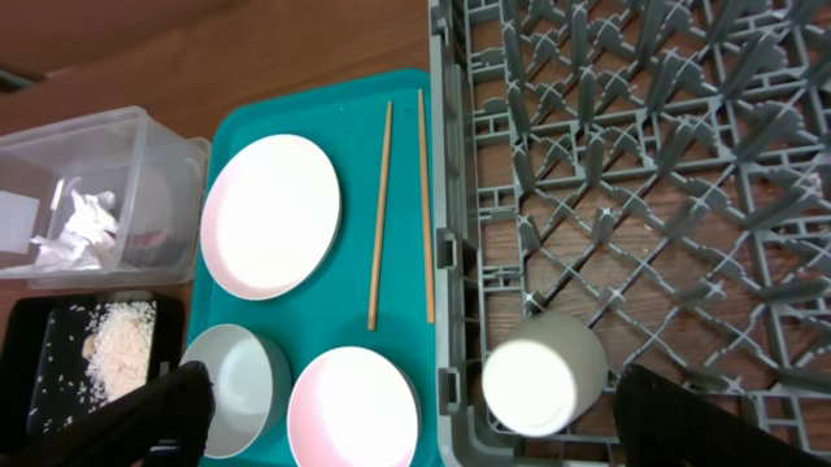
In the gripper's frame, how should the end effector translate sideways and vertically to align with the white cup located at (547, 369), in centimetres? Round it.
right by 8 cm; down by 10 cm
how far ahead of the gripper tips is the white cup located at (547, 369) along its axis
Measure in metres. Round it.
0.11 m
